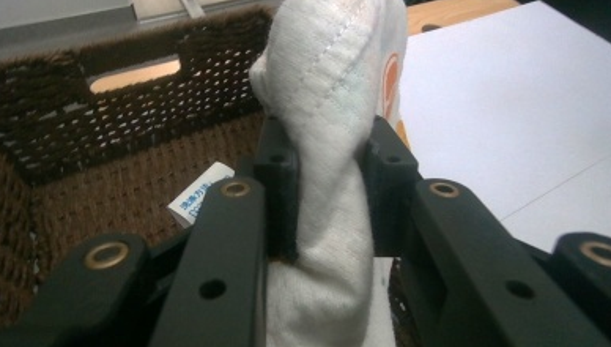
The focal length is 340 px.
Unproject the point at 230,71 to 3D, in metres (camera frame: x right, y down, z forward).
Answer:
(-0.078, -0.107, 0.354)

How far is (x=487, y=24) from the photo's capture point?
1.942 ft

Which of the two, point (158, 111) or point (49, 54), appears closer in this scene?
point (49, 54)

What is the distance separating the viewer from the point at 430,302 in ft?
0.24

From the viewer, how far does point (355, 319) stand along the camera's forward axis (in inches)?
3.39

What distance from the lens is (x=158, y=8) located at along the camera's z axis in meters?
1.66

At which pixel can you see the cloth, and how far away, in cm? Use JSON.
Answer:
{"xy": [331, 101], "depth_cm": 9.0}

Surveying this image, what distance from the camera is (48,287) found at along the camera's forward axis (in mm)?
53

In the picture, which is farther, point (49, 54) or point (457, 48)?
point (457, 48)

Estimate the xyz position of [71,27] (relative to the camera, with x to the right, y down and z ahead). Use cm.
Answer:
(-103.8, -64.8, 146.7)

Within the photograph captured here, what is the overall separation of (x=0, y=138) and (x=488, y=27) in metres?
0.69

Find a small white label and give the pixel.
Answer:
(200, 201)

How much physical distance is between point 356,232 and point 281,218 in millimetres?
19

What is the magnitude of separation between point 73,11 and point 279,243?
184.5 centimetres

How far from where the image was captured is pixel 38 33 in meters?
1.42

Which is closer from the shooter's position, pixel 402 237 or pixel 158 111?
pixel 402 237

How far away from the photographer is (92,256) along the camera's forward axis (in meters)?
0.06

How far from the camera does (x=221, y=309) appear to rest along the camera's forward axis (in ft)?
0.16
